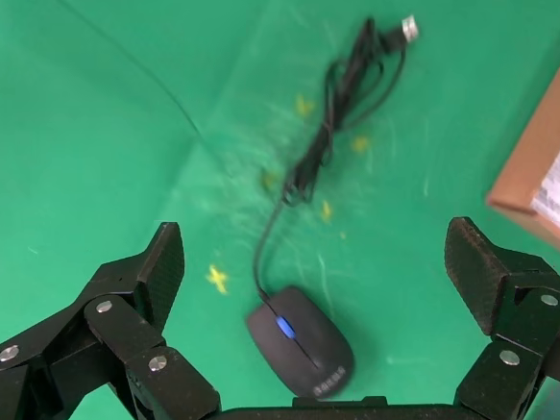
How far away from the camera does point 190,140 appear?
0.896 ft

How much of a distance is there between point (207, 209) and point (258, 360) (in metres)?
0.131

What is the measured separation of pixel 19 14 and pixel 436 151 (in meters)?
0.290

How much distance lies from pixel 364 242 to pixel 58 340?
265mm

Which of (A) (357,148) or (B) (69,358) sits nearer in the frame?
(B) (69,358)

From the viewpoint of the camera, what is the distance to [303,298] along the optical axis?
31.8 centimetres

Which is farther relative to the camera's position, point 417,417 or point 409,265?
point 409,265

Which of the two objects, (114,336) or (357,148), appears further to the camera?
(357,148)

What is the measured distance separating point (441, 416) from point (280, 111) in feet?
0.787

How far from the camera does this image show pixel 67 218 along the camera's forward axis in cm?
26.5

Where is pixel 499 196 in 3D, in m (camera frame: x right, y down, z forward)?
(0.182, -0.011, 0.344)

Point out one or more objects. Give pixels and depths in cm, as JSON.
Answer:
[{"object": "mouse", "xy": [300, 341], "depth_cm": 31.5}]

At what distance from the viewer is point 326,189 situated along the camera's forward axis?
309mm

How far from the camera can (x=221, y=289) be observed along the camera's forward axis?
30.6cm

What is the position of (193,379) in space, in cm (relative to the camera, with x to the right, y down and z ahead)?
(-1.6, 3.2, 7.8)

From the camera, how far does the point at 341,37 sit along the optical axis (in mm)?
282

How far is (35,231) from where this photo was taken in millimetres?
262

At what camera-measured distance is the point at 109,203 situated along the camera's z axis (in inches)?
10.61
